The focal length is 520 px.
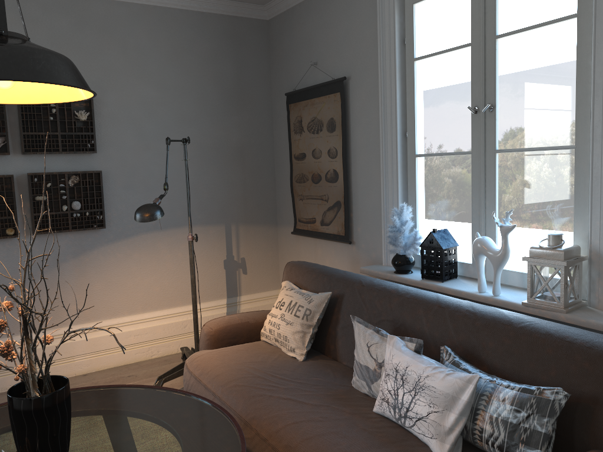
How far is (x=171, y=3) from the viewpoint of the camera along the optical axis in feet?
12.8

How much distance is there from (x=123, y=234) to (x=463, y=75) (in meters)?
2.59

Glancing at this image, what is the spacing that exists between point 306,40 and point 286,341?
230 centimetres

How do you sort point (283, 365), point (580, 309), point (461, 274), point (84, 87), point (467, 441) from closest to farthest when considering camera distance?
point (84, 87)
point (467, 441)
point (580, 309)
point (283, 365)
point (461, 274)

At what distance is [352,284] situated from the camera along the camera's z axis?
2.71 metres

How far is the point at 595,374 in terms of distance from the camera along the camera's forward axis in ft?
5.32

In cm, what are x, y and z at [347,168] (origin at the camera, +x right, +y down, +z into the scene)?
(32, -38, 362)

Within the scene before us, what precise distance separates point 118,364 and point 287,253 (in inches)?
62.1

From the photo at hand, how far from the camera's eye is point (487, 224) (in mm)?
2711

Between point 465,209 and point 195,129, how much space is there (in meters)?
2.24

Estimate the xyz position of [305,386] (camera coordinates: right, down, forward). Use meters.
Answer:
(0.02, 0.73, 2.33)

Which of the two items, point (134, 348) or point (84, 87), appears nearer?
point (84, 87)

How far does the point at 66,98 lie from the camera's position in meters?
1.76

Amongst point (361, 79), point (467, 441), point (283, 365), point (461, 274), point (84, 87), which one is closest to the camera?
point (84, 87)

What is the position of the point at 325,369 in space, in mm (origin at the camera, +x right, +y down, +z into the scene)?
(116, 720, 2550)

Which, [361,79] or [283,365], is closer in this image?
[283,365]

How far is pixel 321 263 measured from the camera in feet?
13.2

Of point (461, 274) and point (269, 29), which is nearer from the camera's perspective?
point (461, 274)

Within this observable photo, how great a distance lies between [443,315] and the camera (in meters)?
2.17

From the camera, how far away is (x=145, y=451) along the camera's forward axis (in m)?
1.76

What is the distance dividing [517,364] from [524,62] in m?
1.42

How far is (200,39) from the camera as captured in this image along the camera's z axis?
4.07 meters

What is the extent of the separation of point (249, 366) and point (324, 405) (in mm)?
572
